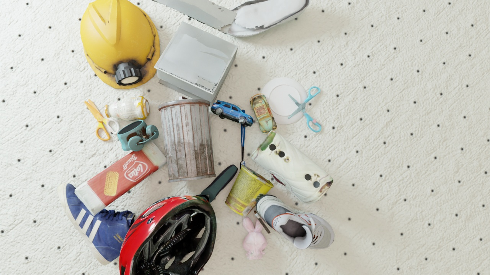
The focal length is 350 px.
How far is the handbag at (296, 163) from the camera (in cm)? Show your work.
Edge pixels: (261, 143), (323, 194)
True span: about 20.5 cm
Span in pixels = sqrt((323 - 261)^2 + (194 - 143)^2) = 80 px
Depth = focal length * true span / span in pixels = 350 * 20.5 / 80 = 89.7 cm
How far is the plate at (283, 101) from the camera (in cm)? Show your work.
Edge pixels: (284, 77), (284, 124)
True span: about 13.2 cm
Span in pixels = 124 - 77 = 47 px
Depth = focal length * true span / span in pixels = 350 * 13.2 / 47 = 98.3 cm
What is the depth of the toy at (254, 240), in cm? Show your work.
Edge pixels: (248, 217), (249, 259)
True span: about 10.9 cm
Span in pixels = sqrt((249 - 248)^2 + (259 - 217)^2) = 42 px
Depth = focal length * true span / span in pixels = 350 * 10.9 / 42 = 90.8 cm
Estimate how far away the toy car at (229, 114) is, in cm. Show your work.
Edge pixels: (211, 106), (253, 120)
True span: about 12.0 cm
Span in pixels = sqrt((253 - 211)^2 + (120 - 106)^2) = 44 px
Depth = focal length * true span / span in pixels = 350 * 12.0 / 44 = 95.5 cm
